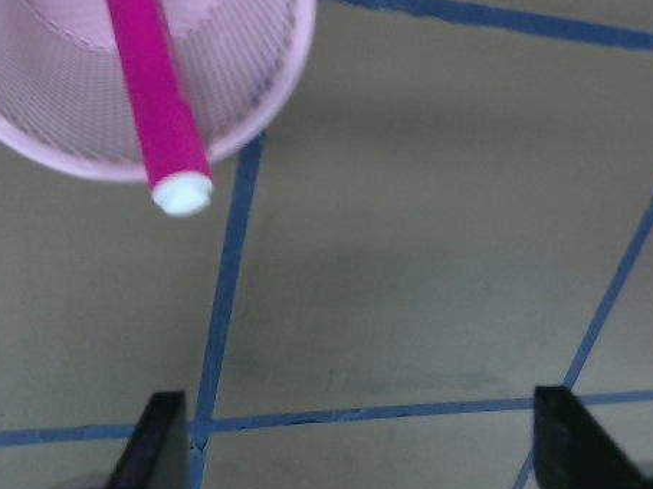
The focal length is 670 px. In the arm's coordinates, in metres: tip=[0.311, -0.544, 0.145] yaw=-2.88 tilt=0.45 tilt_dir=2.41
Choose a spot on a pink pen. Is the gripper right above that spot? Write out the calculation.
Pink pen: pixel (179, 171)
Going straight down, the gripper lands at: (242, 148)
Error right in the picture ≈ -0.033 m
Error up in the picture ≈ 0.052 m (as if seen from straight overhead; perspective puts the point's pixel below the landing spot)
Picture right, in the arm's axes = (cos(yaw), sin(yaw)) = (cos(-2.88), sin(-2.88)) = (-0.966, -0.259)
Picture up, in the arm's axes = (-sin(yaw), cos(yaw)) = (0.259, -0.966)
Move = error right × picture right + error up × picture up = -0.033 × (-0.966, -0.259) + 0.052 × (0.259, -0.966) = (0.045, -0.042) m
New position = tip + move = (0.311, -0.544) + (0.045, -0.042) = (0.356, -0.586) m
Length of the move = √(0.045² + (-0.042)²) = 0.062 m
Lined up (within 0.02 m)? 0.062 ≥ 0.02, so no
